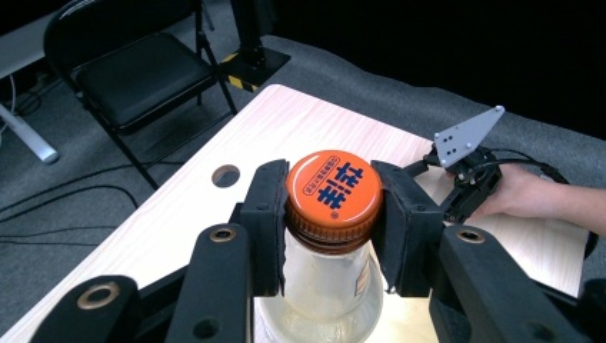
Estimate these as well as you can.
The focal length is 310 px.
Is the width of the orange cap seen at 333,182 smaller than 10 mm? no
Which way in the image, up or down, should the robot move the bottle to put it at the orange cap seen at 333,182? up
